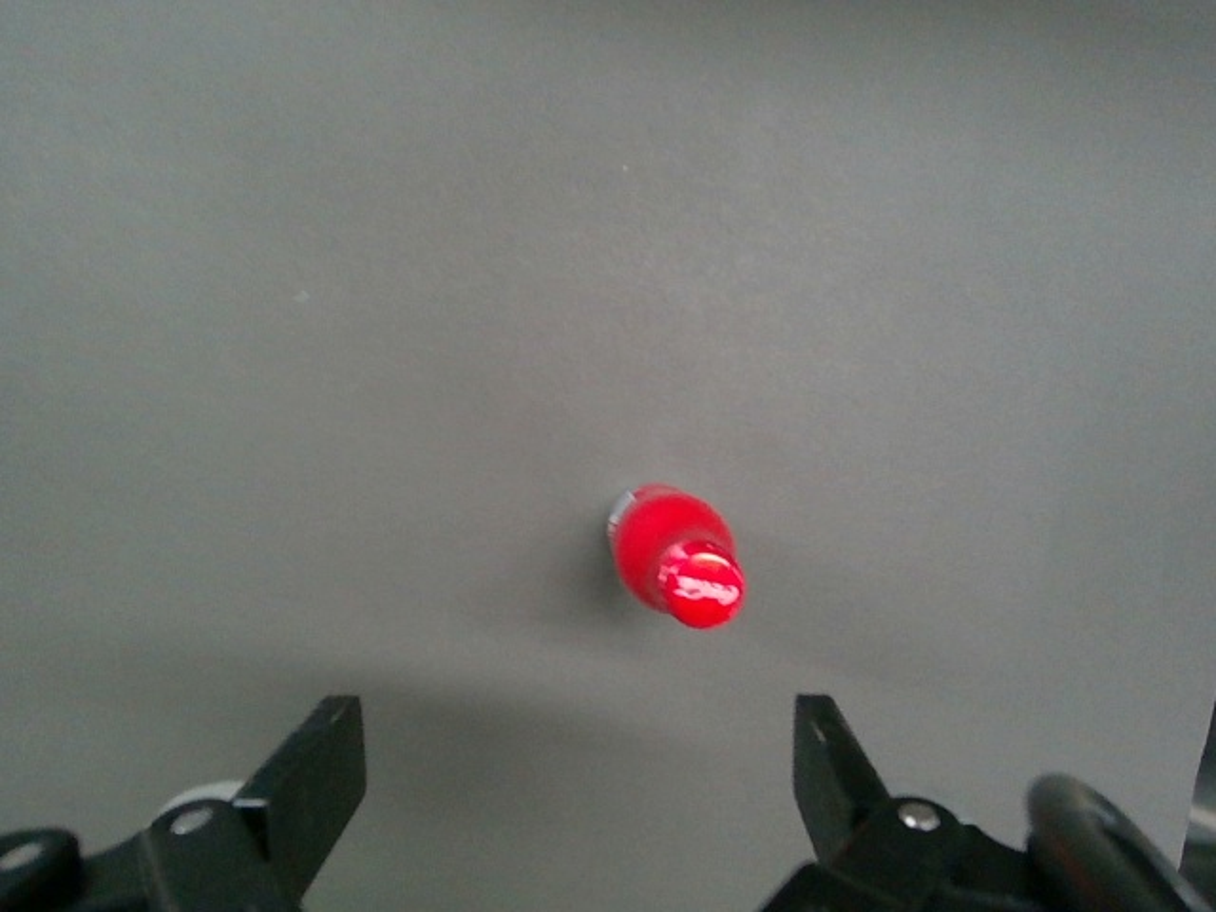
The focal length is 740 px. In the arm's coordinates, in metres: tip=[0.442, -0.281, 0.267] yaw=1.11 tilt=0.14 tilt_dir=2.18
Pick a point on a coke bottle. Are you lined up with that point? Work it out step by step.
Coke bottle: pixel (679, 553)
Where the gripper would land: (572, 548)
Offset right in the picture ~ 0.037 m
Offset up in the picture ~ 0.020 m
Picture right, in the arm's axes = (cos(yaw), sin(yaw)) = (cos(1.11), sin(1.11)) = (0.445, 0.896)
Picture up, in the arm's axes = (-sin(yaw), cos(yaw)) = (-0.896, 0.445)
Move = offset right * picture right + offset up * picture up = 0.037 * (0.445, 0.896) + 0.020 * (-0.896, 0.445) = (-0.001, 0.042) m
Target = tip + move = (0.442, -0.281) + (-0.001, 0.042) = (0.441, -0.239) m
Distance to move = sqrt((-0.001)**2 + 0.042**2) = 0.042 m
Lined up (within 0.02 m)? 0.042 >= 0.02, so no
